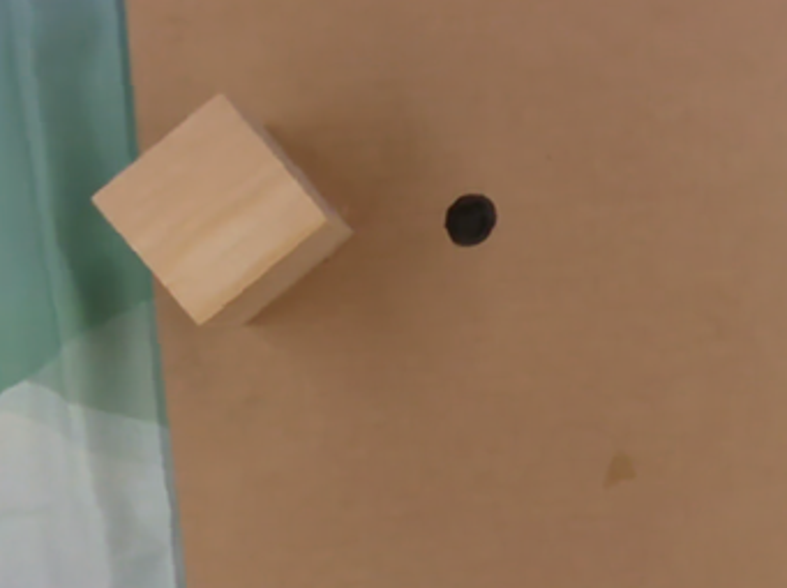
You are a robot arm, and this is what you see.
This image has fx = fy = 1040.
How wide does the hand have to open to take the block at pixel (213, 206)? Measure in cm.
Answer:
about 6.3 centimetres
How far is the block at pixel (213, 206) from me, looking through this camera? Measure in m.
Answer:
about 0.368 metres
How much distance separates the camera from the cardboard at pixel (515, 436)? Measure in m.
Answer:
about 0.428 metres
